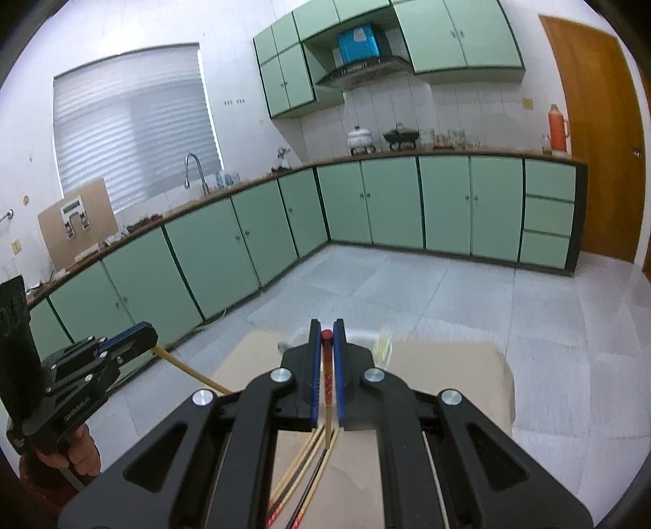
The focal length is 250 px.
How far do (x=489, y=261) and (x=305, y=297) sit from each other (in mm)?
1321

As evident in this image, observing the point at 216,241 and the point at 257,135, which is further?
the point at 257,135

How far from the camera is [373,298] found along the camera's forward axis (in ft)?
4.889

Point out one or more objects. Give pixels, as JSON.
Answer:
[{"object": "red-tipped chopstick", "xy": [326, 374]}]

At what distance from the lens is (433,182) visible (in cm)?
151.2

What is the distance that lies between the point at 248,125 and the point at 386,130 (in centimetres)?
131.4

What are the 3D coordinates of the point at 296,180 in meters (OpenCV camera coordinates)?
(-0.253, -0.701, 1.961)

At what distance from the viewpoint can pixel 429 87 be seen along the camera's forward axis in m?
1.564

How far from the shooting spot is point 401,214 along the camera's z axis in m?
1.801

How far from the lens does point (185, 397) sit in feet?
3.308

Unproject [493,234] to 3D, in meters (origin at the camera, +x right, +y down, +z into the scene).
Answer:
(1.112, -0.212, 1.394)

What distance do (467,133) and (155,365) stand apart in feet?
9.328

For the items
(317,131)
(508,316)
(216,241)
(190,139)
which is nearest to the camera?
(508,316)

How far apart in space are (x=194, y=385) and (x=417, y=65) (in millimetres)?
2386

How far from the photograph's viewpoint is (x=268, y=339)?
56.5 centimetres

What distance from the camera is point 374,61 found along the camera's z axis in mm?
1340

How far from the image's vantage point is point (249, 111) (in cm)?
202.7

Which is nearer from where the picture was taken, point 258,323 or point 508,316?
point 508,316
